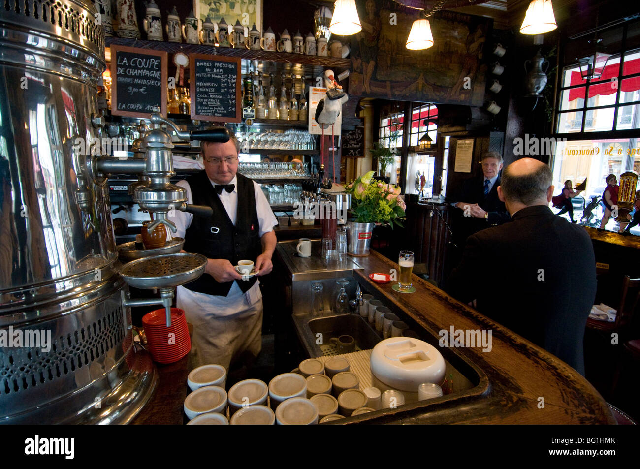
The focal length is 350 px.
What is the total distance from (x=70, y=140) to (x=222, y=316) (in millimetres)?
1706

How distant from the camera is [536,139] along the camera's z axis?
482 cm

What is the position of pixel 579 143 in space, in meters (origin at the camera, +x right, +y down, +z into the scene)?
(3.23, -1.13, 4.33)

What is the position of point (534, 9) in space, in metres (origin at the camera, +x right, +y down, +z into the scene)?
(1.73, -1.81, 2.81)

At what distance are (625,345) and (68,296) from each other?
330 centimetres

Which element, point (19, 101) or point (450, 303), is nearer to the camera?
point (19, 101)

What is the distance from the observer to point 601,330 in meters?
2.80

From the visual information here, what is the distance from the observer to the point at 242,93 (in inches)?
157

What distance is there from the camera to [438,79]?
4609mm

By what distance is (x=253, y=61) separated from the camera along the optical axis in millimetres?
3695

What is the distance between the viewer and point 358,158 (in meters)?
10.8

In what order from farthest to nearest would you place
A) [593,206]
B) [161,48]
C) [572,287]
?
[593,206]
[161,48]
[572,287]

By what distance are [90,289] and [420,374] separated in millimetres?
963

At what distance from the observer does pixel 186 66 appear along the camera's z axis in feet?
11.9

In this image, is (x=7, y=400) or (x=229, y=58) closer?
(x=7, y=400)

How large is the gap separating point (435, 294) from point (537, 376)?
68cm

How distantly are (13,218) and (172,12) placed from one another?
364 cm

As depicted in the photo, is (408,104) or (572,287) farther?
(408,104)

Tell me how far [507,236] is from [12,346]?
187 centimetres

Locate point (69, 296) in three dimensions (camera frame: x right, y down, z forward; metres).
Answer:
(-0.55, 0.14, 0.77)

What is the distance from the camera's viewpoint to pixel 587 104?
4184 mm

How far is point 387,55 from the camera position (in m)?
4.34

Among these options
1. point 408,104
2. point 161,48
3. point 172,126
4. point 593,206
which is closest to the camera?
point 172,126
